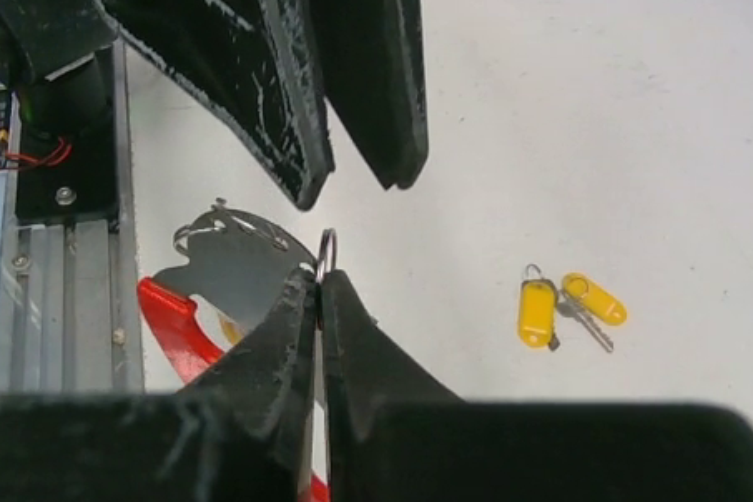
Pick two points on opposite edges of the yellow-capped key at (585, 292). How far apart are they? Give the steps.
Physical span ≈ 4.9 cm
Edges: (564, 276), (624, 321)
Apparent span = √((624 - 564)² + (321 - 276)²) = 75 px
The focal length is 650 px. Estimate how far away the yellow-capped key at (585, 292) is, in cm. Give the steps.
Distance from the camera = focal length · physical span / apparent span = 650 · 4.9 / 75 = 42.5 cm
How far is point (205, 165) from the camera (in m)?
0.494
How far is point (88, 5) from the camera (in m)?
0.409
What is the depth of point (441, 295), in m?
0.445
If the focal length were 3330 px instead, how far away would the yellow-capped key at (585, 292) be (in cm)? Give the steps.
Distance from the camera = focal length · physical span / apparent span = 3330 · 4.9 / 75 = 217.6 cm
